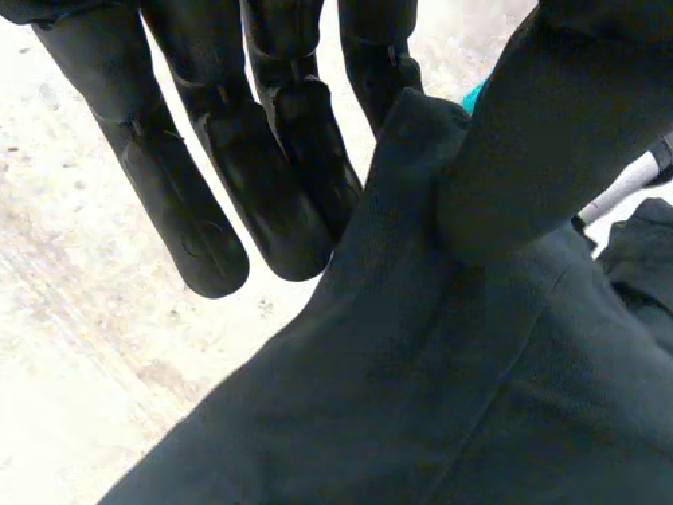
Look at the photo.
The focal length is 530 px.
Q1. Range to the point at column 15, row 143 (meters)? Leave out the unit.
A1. 0.647

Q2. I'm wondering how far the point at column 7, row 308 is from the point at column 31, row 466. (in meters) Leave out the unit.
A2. 0.188

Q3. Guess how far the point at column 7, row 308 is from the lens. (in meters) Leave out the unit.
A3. 0.622

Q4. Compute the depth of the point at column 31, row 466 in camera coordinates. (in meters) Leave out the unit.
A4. 0.615

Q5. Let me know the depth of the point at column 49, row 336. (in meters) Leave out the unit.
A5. 0.641

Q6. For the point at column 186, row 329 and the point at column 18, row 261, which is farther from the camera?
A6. point at column 186, row 329

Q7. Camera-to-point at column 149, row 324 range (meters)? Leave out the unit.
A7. 0.709

